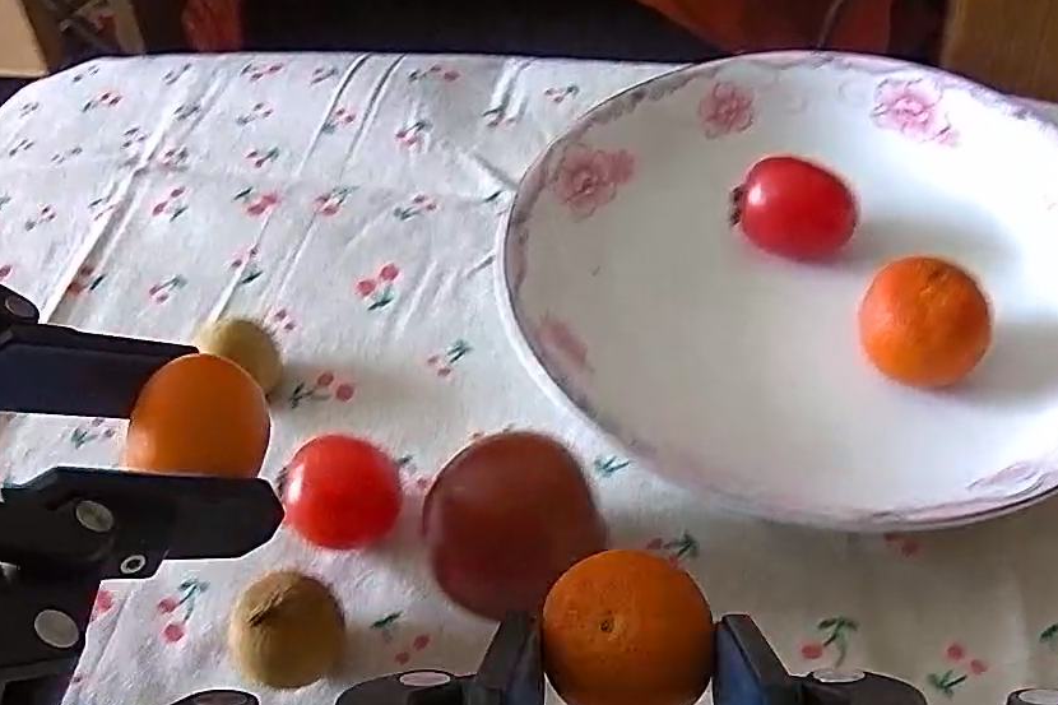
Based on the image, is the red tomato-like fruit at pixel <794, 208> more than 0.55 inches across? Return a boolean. true
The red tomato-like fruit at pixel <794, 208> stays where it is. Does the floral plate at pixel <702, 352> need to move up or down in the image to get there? up
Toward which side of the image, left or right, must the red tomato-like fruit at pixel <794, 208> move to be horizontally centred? left
